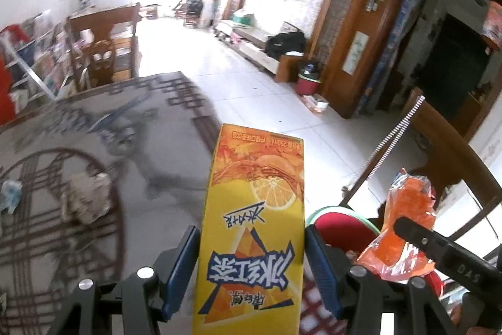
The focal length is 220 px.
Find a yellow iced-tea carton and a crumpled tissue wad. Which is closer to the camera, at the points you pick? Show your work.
Yellow iced-tea carton: at (251, 235), depth ≈ 10.7 cm
Crumpled tissue wad: at (85, 196), depth ≈ 23.1 cm
Comparison: 10.7 < 23.1
Answer: yellow iced-tea carton
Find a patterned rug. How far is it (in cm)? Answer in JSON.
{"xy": [77, 163], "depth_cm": 31.7}
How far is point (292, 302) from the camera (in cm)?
9.4
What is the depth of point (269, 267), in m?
0.10
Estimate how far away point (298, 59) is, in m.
2.31
